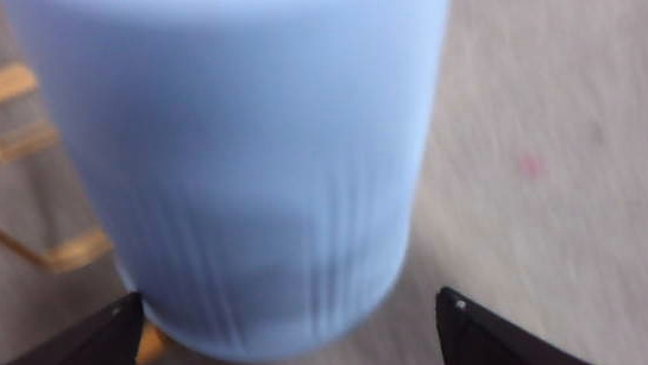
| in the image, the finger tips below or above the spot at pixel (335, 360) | above |
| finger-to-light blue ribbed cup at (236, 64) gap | 7.6 cm |
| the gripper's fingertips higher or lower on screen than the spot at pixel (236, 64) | lower |
